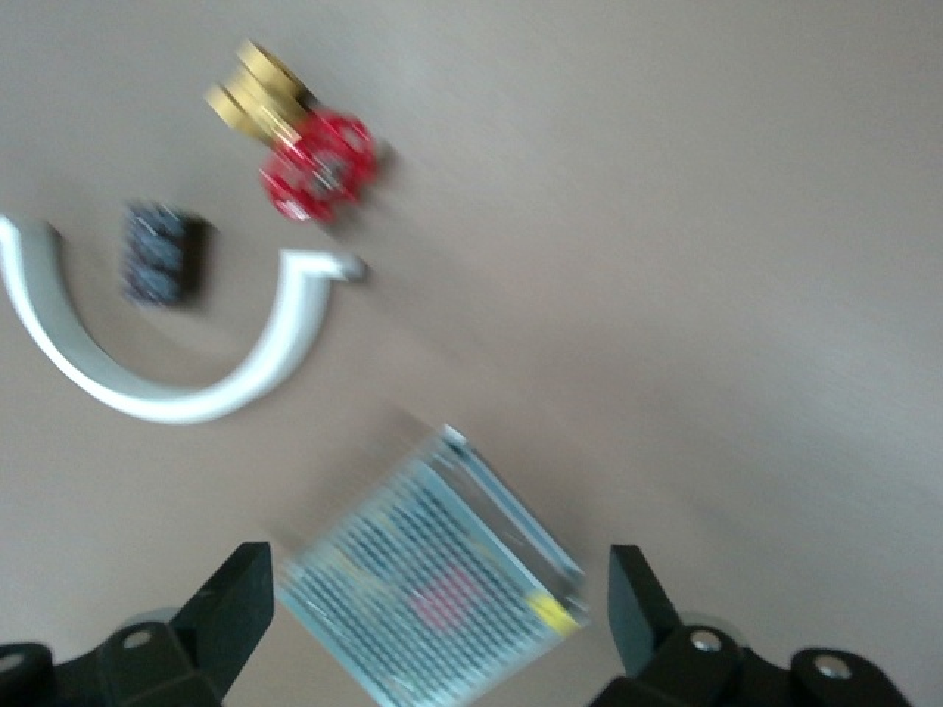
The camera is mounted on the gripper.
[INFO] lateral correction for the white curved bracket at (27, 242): left
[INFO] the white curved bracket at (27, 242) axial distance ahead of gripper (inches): 5.3
